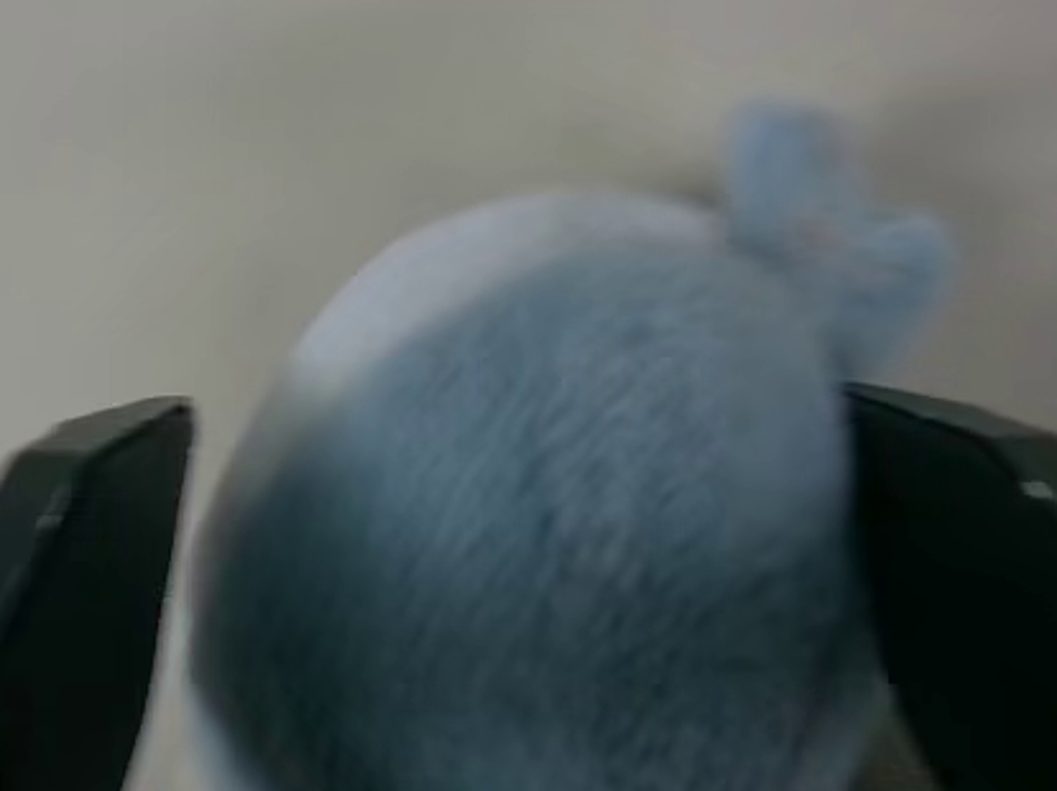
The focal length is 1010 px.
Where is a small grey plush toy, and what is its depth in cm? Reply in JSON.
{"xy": [532, 628], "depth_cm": 8.0}
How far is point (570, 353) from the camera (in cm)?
8.4
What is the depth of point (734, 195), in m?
0.110
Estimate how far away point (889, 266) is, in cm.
10.3
